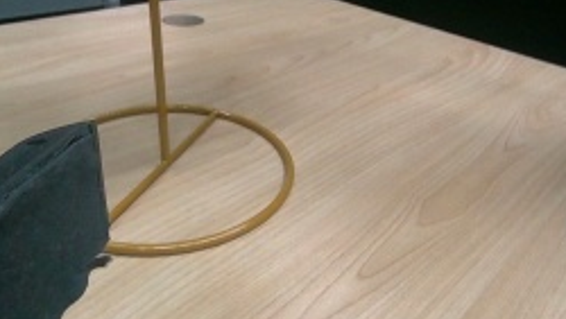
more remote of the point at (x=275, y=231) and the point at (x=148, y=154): The point at (x=148, y=154).
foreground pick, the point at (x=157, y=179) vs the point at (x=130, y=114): The point at (x=157, y=179).
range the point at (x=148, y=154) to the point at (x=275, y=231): 4.3 in.
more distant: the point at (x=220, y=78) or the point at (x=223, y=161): The point at (x=220, y=78).
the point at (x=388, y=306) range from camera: 8.9 in.
